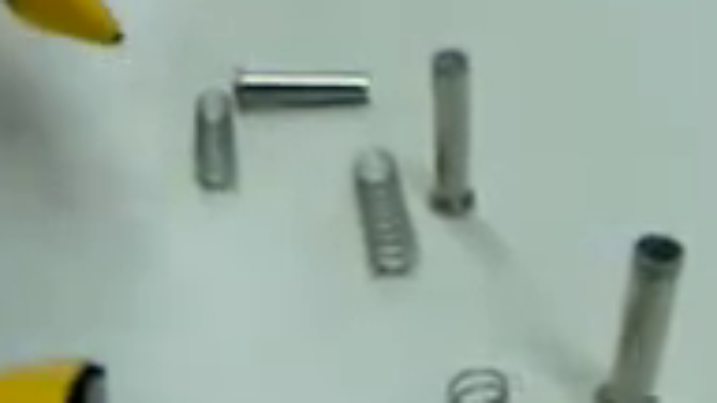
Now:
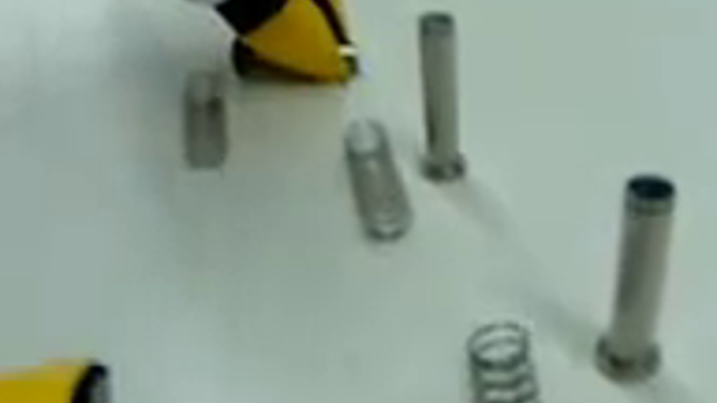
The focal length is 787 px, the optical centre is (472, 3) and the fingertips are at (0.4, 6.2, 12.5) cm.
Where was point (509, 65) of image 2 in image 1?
[523, 91]
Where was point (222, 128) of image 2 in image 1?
[232, 148]
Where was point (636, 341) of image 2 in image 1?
[635, 393]
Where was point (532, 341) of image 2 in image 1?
[512, 388]
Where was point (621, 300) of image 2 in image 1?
[623, 354]
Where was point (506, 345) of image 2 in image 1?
[485, 390]
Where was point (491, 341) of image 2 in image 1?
[470, 386]
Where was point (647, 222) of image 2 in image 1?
[653, 282]
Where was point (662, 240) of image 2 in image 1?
[667, 300]
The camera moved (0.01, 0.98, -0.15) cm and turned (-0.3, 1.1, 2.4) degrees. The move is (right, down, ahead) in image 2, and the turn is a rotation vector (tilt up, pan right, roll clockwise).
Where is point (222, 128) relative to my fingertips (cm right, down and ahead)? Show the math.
In image 1: (232, 148)
Lens distortion: small
Corrected for the turn = (232, 148) rotated by (0.3, -1.1, -2.4) degrees = (222, 155)
Parallax in y = 155 − 128 = 27 px
Pixels from centre = 155 − 3 = 152 px
Depth = (focal length × move down − pixels from centre × move ahead) ÷ parallax = (787 × 0.98 − 152 × (-0.15)) ÷ 27 = (771.26 − (-22.8)) ÷ 27 = 794.06 ÷ 27 = 29.4 cm
Right of the camera ≈ -9.8 cm
Down from the camera ≈ 4.9 cm
Offset = (right, down, depth) − fingertips = (-9.8, 4.9, 29.4) − (0.4, 6.2, 12.5) = (-10.2, -1.3, 16.9) cm
Between the fingers? no
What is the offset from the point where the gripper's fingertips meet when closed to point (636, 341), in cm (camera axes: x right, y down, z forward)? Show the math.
In image 1: (635, 393)
Lens distortion: too large to triangulate
Depth ≈ 17.9 cm
Right of the camera ≈ 4.1 cm
Down from the camera ≈ 8.4 cm
Offset = (right, down, depth) − fingertips = (4.1, 8.4, 17.9) − (0.4, 6.2, 12.5) = (3.7, 2.2, 5.4) cm
Between the fingers? no
